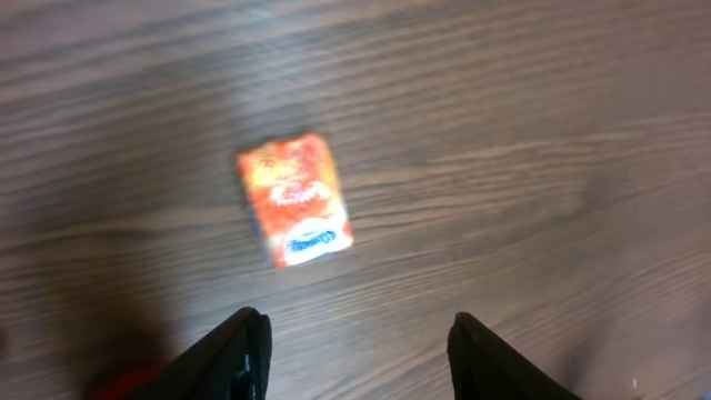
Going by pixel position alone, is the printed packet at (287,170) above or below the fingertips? Above.
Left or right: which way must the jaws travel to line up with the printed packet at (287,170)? left
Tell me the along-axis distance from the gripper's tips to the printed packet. Approximately 12 cm.
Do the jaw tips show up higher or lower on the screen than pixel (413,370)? Higher.
